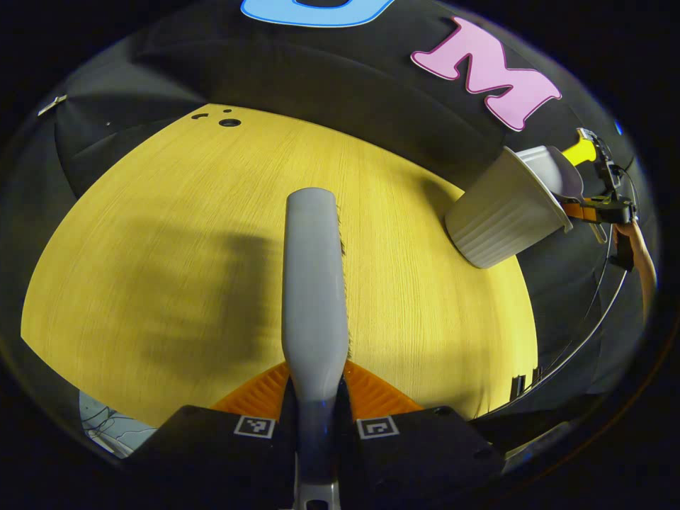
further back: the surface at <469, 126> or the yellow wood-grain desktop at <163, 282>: surface at <469, 126>
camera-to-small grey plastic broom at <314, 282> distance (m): 0.12
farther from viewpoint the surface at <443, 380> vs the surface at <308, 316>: surface at <443, 380>
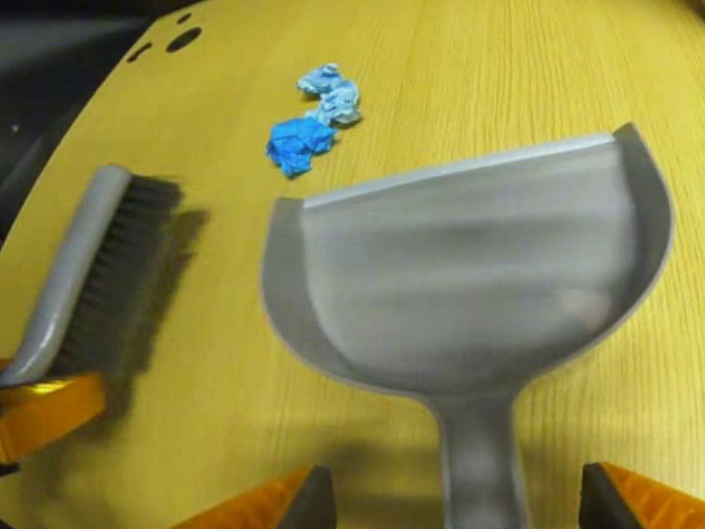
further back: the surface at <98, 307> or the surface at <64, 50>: surface at <64, 50>
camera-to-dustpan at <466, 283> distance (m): 0.23
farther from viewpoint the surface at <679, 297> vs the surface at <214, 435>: surface at <214, 435>
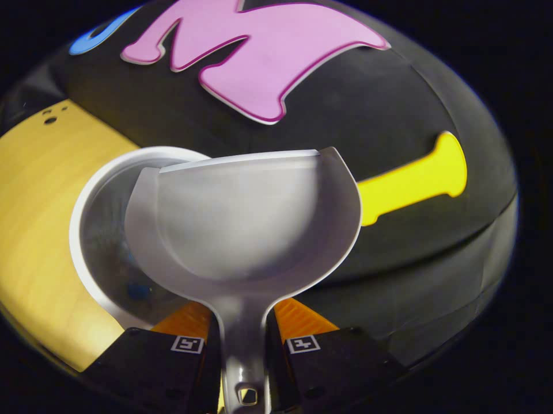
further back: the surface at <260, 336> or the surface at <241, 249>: surface at <241, 249>
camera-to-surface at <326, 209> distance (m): 0.18
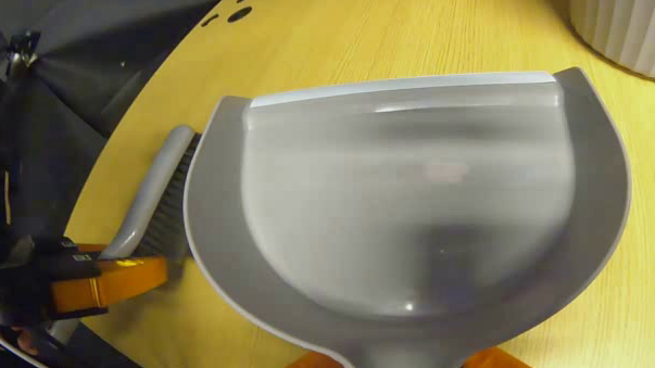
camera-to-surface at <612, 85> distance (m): 0.20
